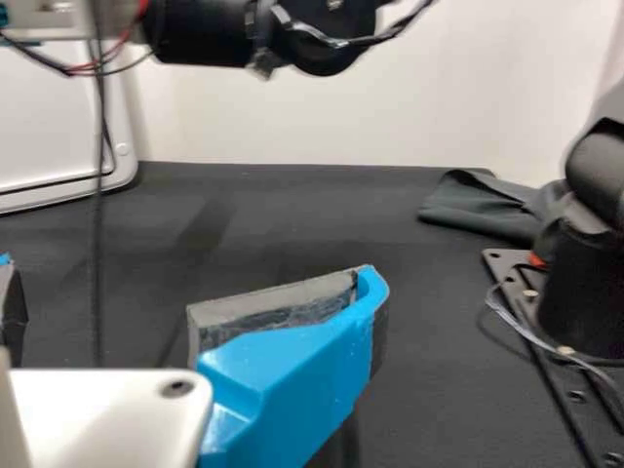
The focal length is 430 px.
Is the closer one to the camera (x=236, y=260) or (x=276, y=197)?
(x=236, y=260)

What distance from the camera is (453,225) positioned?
0.54 metres

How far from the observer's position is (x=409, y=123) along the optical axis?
28.47 inches

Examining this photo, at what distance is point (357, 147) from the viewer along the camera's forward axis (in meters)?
0.74

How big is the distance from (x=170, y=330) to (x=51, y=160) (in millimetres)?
369

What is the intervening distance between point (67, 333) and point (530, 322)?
0.37 meters

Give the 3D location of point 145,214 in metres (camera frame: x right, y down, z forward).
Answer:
(-0.213, -0.028, 0.569)

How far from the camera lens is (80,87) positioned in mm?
575

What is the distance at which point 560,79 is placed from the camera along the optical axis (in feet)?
2.27

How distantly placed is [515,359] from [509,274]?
4.76 inches

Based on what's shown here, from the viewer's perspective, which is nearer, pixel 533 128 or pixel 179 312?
pixel 179 312

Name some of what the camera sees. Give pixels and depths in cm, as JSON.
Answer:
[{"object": "dark folded cloth", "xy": [478, 201], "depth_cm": 60.1}]

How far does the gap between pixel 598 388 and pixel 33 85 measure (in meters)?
0.66

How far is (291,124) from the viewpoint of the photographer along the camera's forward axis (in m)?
0.73

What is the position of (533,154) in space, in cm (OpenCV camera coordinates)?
(37.9, -13.7, 74.6)

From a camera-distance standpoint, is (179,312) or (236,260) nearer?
(179,312)

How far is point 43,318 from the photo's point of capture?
1.229ft

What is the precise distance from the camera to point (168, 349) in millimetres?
338
